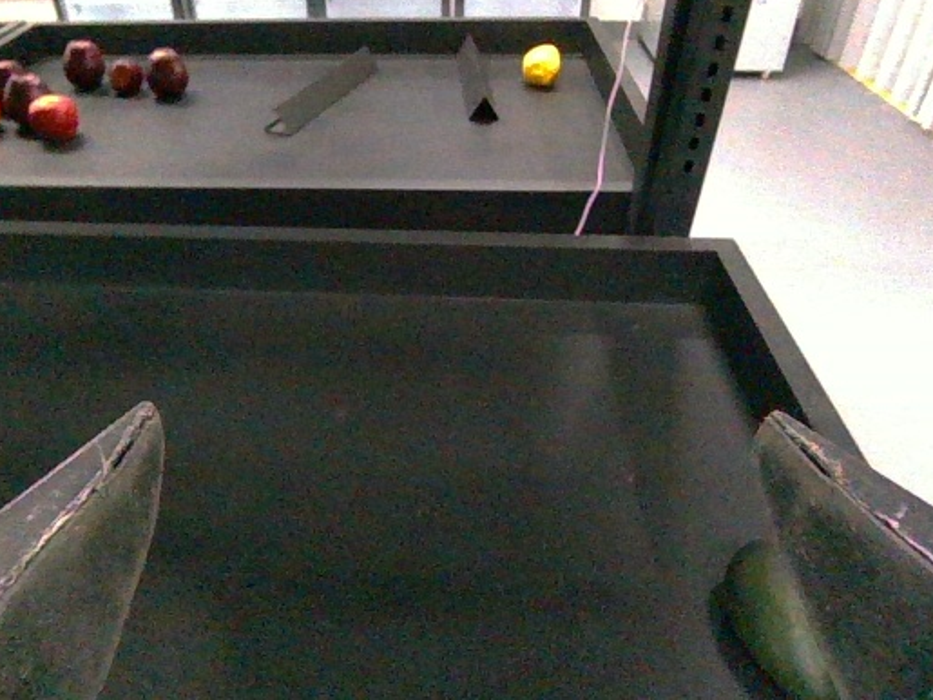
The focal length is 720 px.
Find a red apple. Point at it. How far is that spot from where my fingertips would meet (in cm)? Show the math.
Where the fingertips would meet: pixel (455, 435), depth ~ 10.0 cm
Red apple: pixel (55, 118), depth ~ 114.8 cm
Ahead = object depth - fingertip depth = 114.8 - 10.0 = 104.8 cm
Right of the fingertips ~ -55.8 cm
Down from the fingertips ~ -26.9 cm
Total distance = sqrt(ahead**2 + right**2 + down**2) = sqrt(104.8**2 + (-55.8)**2 + (-26.9)**2) = 121.7 cm
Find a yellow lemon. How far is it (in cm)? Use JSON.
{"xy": [540, 60], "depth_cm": 128.9}
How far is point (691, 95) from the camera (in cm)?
68.5
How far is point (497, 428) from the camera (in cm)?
63.9
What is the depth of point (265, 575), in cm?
52.1
